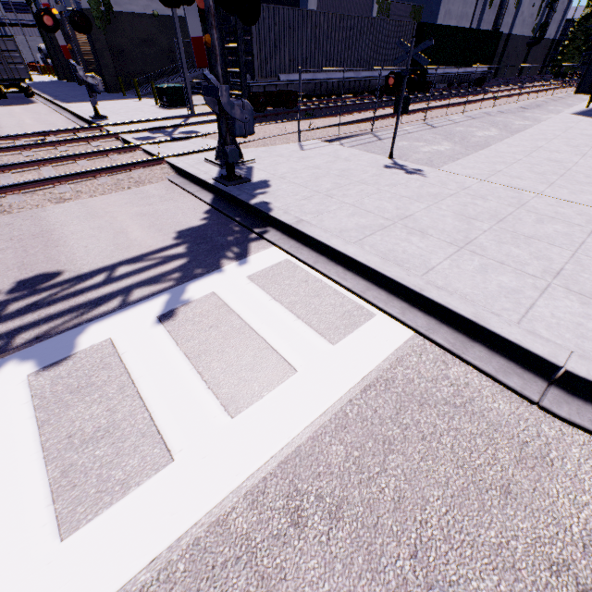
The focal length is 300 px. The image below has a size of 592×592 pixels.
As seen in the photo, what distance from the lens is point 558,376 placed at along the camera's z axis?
3033 millimetres

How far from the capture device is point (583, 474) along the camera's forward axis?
2.45 meters

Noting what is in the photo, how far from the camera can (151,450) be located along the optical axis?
2.58 m

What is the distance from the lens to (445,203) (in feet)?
20.6

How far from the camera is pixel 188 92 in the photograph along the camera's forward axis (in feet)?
48.9

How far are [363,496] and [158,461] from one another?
172 centimetres

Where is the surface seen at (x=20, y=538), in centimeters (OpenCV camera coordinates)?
(-196, 173, 211)

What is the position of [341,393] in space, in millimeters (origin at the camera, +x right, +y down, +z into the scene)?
(469, 999, 3031)

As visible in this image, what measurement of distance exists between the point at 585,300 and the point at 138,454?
5.39m

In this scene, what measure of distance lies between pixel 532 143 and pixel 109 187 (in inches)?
546

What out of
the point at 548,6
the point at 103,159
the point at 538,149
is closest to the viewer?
the point at 103,159

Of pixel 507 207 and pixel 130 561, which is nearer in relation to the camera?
pixel 130 561

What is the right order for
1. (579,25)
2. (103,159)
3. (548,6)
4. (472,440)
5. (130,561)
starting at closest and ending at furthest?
1. (130,561)
2. (472,440)
3. (103,159)
4. (548,6)
5. (579,25)

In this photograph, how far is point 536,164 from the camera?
8602 millimetres

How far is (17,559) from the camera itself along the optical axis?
2023 millimetres

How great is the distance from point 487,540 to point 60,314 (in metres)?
5.09

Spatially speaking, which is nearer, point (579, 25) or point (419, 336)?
point (419, 336)

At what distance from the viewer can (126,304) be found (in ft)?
13.4

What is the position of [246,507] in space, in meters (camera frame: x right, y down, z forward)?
(-0.38, 1.62, 2.26)

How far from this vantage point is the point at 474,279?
4137 millimetres

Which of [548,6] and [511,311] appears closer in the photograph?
[511,311]

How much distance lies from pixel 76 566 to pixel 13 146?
504 inches

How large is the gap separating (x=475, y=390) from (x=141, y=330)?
3896mm
